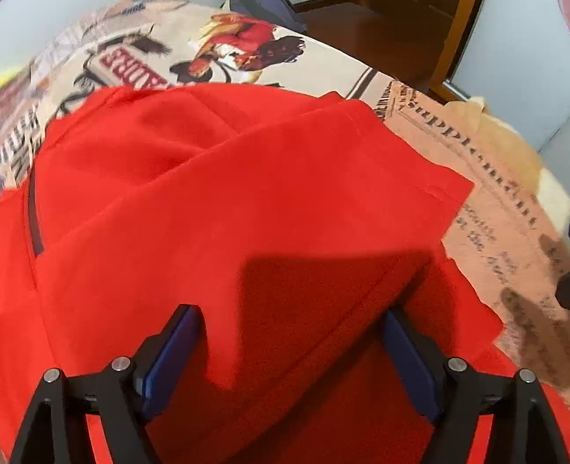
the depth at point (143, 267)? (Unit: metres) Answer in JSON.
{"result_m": 0.106}

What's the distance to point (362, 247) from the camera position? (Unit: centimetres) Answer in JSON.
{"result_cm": 11.4}

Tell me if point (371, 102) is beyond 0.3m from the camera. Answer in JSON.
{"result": false}

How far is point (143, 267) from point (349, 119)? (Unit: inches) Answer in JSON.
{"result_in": 5.4}

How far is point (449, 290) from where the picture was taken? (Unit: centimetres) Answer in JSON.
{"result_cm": 10.0}

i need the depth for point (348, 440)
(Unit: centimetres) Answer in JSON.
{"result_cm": 8.5}

